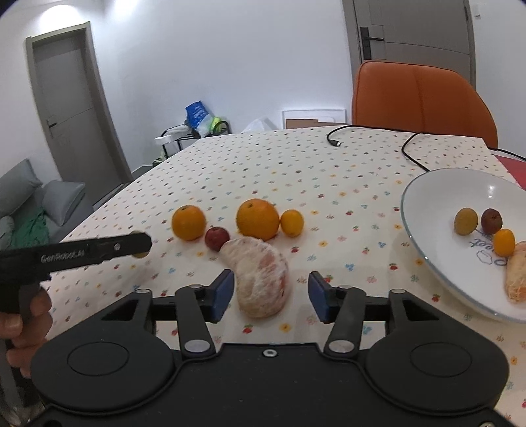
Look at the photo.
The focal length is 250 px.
- Is the pomelo at pixel (260, 276) nearer to the camera than the red fruit at pixel (217, 238), or the other way round?
- the pomelo
- Let me know the depth of the plate at pixel (424, 210).
- 20 cm
- What width must the gripper clear to close on the small orange at pixel (292, 222)?
- 2 cm
